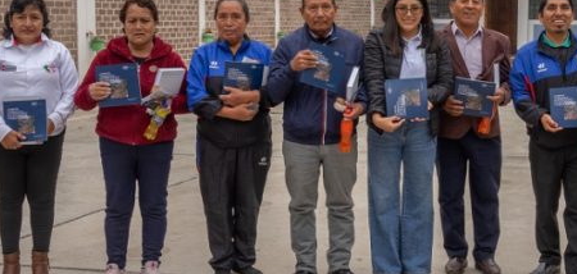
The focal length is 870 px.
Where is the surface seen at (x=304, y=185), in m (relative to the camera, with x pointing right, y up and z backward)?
(0.09, -0.25, -4.62)

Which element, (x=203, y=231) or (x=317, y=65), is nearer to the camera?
(x=317, y=65)

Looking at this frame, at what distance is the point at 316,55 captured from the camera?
4.39 metres

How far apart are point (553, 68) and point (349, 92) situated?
43.7 inches

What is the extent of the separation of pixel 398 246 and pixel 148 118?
148 cm

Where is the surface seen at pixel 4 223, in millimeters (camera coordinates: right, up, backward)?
(-1448, -440, -4655)

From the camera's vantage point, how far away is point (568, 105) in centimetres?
434

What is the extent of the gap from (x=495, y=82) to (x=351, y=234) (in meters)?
1.12

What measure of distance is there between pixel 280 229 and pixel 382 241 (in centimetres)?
143

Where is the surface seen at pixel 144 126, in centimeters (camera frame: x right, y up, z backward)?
(-74, 6, -460)

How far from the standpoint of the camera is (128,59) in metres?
4.62

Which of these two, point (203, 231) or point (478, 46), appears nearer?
point (478, 46)

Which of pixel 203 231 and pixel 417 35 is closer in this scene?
pixel 417 35

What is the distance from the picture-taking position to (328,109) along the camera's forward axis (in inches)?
178

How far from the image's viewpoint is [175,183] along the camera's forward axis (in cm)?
773

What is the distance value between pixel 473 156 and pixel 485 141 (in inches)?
4.1

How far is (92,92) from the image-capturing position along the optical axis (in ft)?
14.6

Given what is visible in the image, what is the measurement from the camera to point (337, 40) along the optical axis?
4561mm

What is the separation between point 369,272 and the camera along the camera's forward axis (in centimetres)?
490

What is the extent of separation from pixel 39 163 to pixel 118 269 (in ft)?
2.24

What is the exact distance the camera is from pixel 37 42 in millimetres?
4641
